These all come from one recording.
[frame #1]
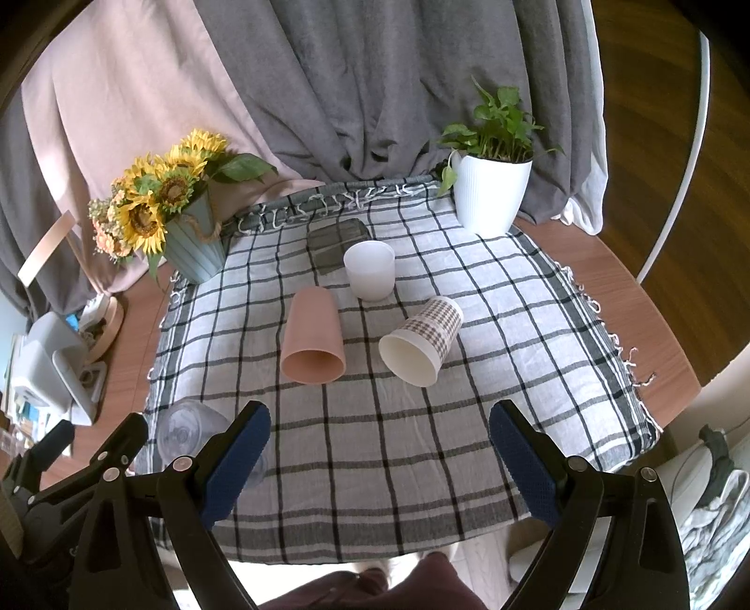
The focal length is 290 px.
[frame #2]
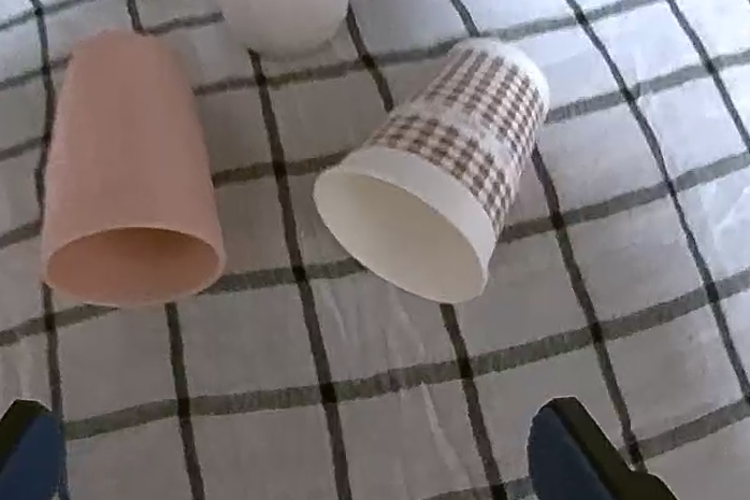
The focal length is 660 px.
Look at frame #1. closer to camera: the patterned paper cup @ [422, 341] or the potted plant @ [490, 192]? The patterned paper cup, it seems.
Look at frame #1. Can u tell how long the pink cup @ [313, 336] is Approximately 4.7 in.
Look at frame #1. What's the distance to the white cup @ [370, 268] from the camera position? Its depth is about 14.3 in.
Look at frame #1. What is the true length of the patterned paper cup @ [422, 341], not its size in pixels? Maybe 4.1 in.
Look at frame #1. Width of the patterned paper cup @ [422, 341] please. My estimate is 2.4 in.
